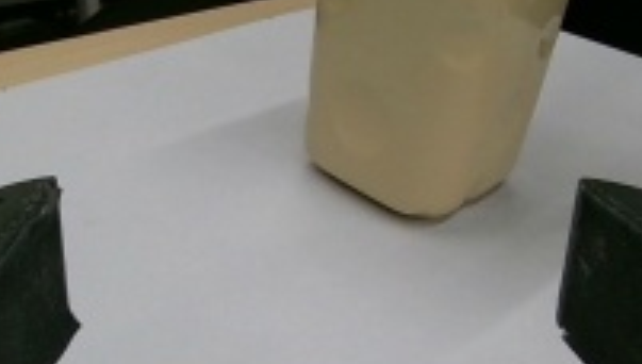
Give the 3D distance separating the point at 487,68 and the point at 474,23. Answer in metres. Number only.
0.019
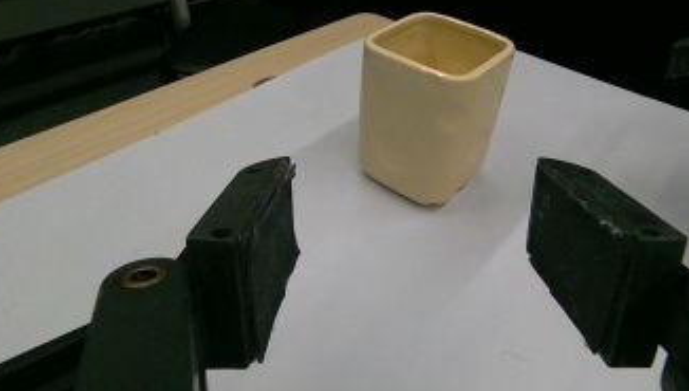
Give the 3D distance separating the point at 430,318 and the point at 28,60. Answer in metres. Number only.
2.071
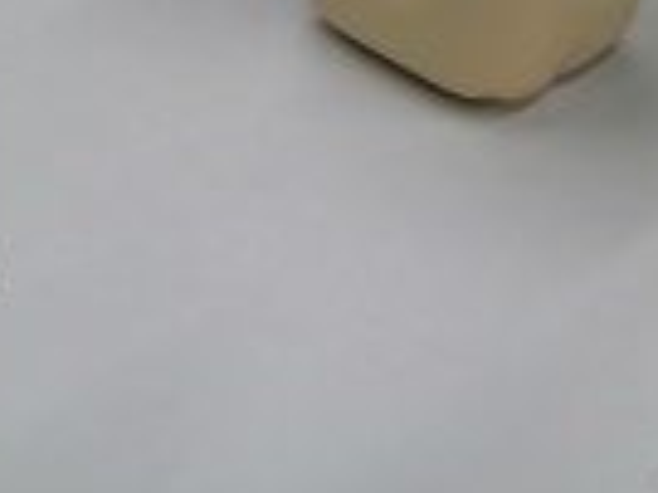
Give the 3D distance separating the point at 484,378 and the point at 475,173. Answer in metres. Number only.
0.070
